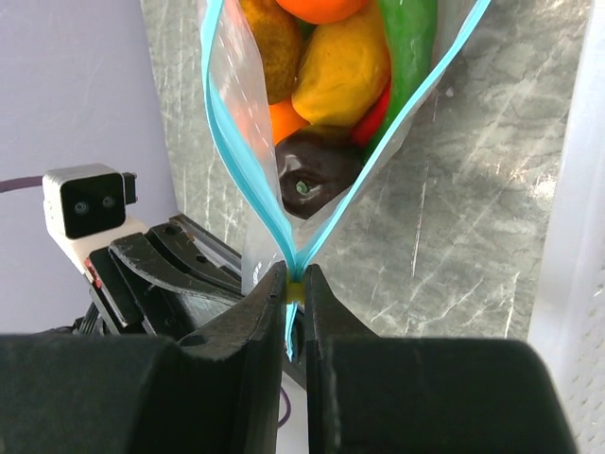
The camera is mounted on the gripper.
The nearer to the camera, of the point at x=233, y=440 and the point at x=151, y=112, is the point at x=233, y=440.
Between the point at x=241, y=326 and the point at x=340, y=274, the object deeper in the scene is the point at x=340, y=274.
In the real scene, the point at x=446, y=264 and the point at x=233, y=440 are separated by 25 cm, point to point.
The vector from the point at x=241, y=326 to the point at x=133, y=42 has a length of 64 cm.
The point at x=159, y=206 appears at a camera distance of 70 cm.
